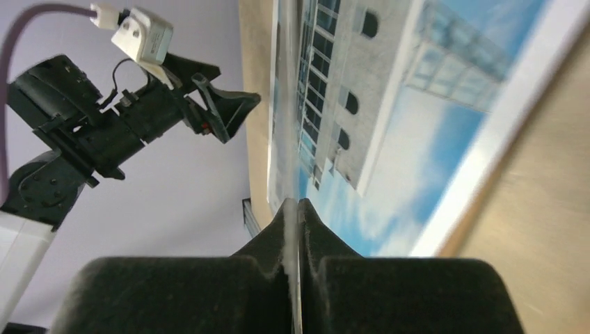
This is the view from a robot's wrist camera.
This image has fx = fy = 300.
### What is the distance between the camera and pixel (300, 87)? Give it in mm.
317

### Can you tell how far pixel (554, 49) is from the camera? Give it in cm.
11.3

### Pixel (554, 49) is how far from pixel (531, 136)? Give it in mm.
34

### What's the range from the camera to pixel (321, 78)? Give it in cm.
27.3

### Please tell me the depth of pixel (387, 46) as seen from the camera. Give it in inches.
7.5

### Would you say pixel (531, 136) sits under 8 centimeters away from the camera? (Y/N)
N

